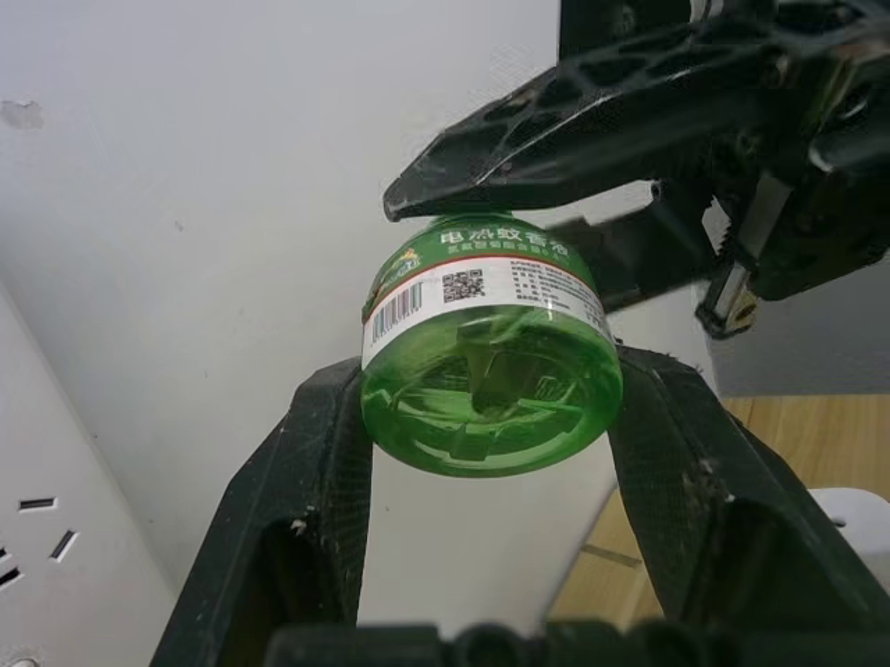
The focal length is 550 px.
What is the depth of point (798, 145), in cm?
9.8
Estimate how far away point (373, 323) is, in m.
0.09
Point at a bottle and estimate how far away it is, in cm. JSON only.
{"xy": [492, 381], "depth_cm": 8.2}
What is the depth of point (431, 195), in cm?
9.1
